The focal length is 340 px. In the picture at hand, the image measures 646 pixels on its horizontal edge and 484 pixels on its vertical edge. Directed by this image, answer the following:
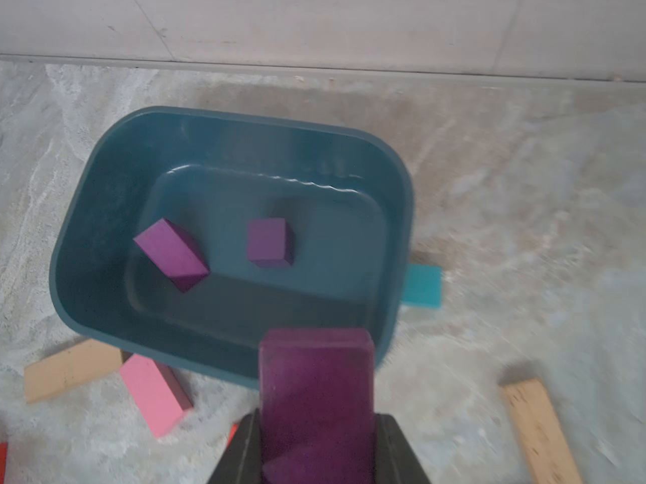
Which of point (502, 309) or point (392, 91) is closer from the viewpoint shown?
point (502, 309)

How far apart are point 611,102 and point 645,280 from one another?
0.133m

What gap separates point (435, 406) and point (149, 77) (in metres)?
0.397

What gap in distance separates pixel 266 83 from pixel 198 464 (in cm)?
31.4

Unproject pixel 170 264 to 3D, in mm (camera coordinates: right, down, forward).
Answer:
(-127, 17, 281)

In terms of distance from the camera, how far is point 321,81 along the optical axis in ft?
1.046

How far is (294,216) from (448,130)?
0.148 m

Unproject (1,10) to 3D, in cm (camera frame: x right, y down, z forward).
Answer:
(-34.1, -23.0, 34.9)

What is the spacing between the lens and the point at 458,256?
0.262 metres

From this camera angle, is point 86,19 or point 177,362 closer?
point 177,362

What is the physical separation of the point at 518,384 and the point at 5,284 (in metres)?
0.452

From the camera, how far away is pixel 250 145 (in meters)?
0.274

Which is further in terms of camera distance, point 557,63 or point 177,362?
point 557,63

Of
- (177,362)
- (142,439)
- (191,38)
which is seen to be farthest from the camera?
(191,38)

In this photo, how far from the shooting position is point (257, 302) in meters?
0.280

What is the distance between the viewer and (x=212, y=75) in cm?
34.2

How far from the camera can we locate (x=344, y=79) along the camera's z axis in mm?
315

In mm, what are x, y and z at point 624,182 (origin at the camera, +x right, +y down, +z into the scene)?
(225, -42, 253)

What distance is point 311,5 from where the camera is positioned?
27.8cm

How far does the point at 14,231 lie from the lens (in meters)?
0.341

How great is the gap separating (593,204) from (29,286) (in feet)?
1.618

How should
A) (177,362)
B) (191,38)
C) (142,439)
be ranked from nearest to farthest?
(177,362)
(142,439)
(191,38)

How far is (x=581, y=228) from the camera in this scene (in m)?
0.251
